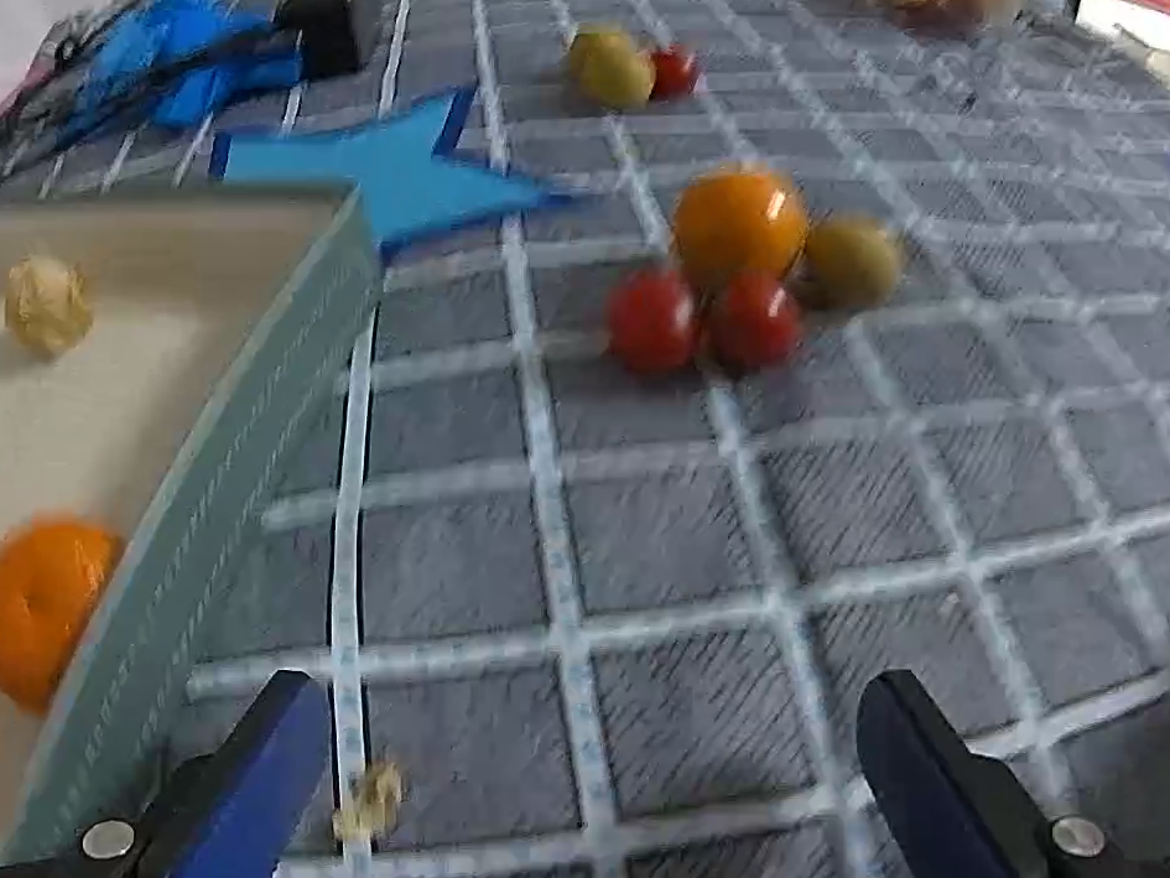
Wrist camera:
Operator: Is the red tomato @ (x=654, y=312) small enough across to fit a 4 cm opening?
(a) No
(b) Yes
Robot: (b)
Operator: the depth at the shallow tray @ (x=192, y=368)?
(a) 29.7 cm
(b) 18.1 cm
Robot: (b)
